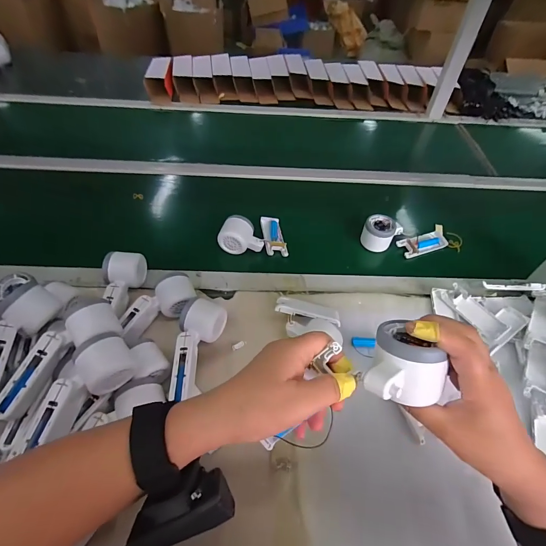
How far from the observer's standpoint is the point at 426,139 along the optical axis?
3.267 feet

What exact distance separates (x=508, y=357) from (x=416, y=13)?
2.57 metres

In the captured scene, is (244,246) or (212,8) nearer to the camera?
(244,246)

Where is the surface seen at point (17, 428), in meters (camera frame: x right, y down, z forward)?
(-0.296, 0.180, 0.374)

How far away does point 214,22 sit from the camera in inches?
80.44

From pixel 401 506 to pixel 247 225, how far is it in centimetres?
47.2

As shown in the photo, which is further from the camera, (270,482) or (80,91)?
(80,91)

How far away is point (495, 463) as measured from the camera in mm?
246

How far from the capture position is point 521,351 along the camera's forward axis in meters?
0.49

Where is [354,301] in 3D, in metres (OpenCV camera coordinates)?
(0.141, 0.049, 0.553)

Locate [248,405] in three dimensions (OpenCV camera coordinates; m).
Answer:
(-0.017, 0.092, 0.225)

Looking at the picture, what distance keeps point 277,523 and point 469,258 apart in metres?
0.71

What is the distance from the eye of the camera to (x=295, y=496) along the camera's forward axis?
0.38m

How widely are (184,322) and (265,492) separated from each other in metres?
0.24

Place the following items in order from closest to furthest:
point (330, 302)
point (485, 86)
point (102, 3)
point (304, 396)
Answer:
point (304, 396), point (330, 302), point (485, 86), point (102, 3)

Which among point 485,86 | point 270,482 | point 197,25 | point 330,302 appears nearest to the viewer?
point 270,482

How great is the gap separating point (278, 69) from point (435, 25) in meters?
1.82

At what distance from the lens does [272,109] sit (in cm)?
100.8

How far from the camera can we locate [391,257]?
65.6cm

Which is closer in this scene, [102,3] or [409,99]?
[409,99]

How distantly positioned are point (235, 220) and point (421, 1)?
2.48 metres

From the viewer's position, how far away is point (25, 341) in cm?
43.8

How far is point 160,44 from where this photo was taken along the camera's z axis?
197.8 cm
